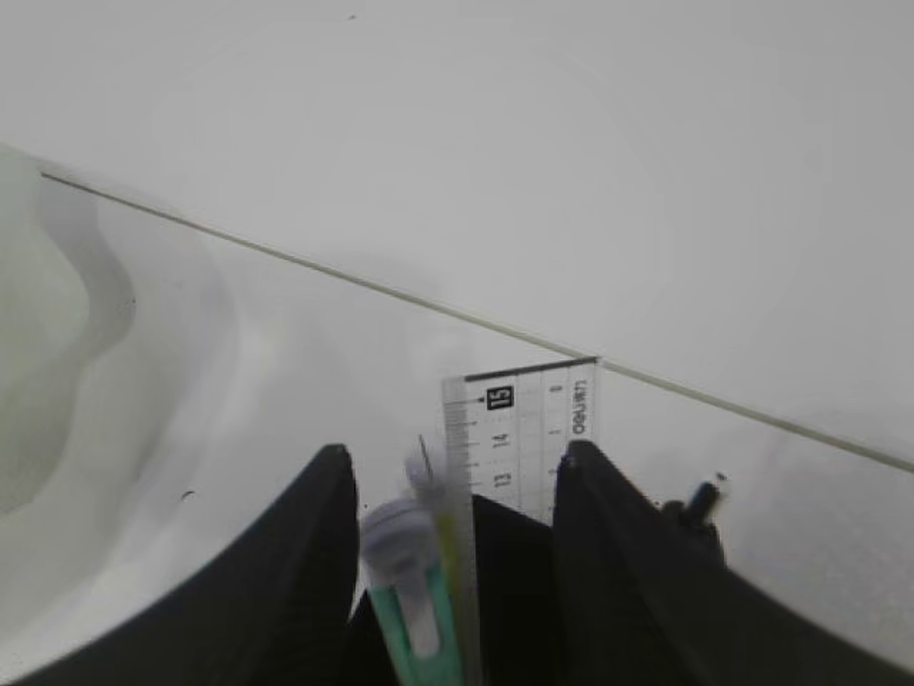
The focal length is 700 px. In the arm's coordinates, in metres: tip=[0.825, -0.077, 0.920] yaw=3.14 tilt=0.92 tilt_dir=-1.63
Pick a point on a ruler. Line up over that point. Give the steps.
Ruler: pixel (521, 436)
Going straight down, the gripper lands at: (445, 487)
Gap right in the picture ≈ 0.014 m
Gap up in the picture ≈ 0.008 m
Picture right, in the arm's axes = (cos(yaw), sin(yaw)) = (cos(3.14), sin(3.14)) = (-1.000, 0.002)
Picture up, in the arm's axes = (-sin(yaw), cos(yaw)) = (-0.002, -1.000)
Move = gap right · picture right + gap up · picture up = 0.014 · (-1.000, 0.002) + 0.008 · (-0.002, -1.000) = (-0.014, -0.008) m
Goal = tip + move = (0.825, -0.077) + (-0.014, -0.008) = (0.811, -0.085) m
Length of the move = √((-0.014)² + (-0.008)²) = 0.016 m
Lined up to begin with (within 0.02 m)? 0.016 < 0.02, so yes
